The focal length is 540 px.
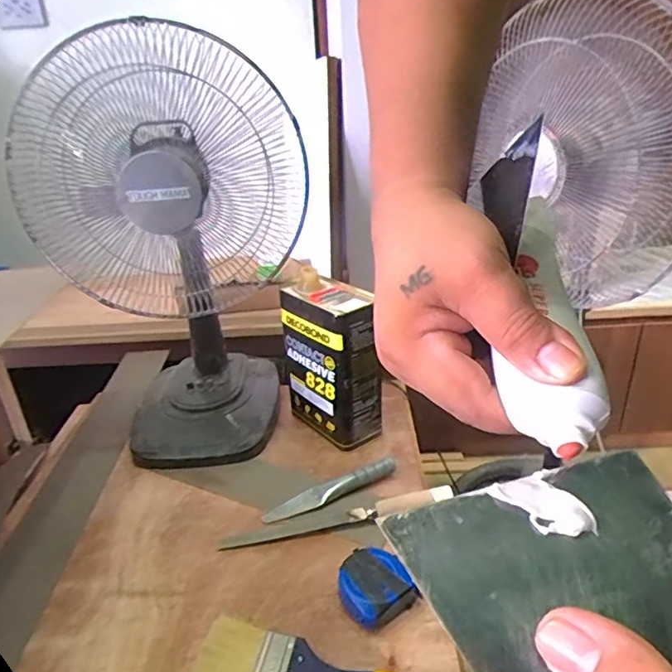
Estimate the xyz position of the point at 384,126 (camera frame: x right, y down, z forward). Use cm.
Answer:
(2.6, -11.2, 28.9)

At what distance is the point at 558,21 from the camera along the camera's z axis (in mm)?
672

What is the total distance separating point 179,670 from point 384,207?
53.6 cm

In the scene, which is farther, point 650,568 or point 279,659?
point 279,659

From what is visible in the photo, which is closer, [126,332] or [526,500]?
[526,500]

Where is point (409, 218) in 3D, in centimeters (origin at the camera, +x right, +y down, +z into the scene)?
(3.5, -5.6, 25.8)

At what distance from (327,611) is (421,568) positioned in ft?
1.595

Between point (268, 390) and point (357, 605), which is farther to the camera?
point (268, 390)

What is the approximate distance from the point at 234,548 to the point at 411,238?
57.6 cm

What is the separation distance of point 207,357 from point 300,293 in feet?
0.819

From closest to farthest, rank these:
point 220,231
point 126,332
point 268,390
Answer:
1. point 220,231
2. point 268,390
3. point 126,332

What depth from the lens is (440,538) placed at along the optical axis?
0.623 feet

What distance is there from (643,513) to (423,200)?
163 millimetres

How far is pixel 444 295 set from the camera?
0.241m

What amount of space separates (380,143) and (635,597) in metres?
0.230

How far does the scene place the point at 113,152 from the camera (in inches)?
34.70

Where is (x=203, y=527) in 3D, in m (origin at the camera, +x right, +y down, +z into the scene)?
(-0.181, 0.261, 0.734)

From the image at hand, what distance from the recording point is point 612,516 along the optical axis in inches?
7.82

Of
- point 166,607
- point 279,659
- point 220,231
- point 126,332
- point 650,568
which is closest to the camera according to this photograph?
point 650,568

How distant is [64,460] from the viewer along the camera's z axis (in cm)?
86.2

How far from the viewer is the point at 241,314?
118.8 centimetres

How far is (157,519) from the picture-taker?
0.752m

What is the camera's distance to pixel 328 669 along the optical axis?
542mm
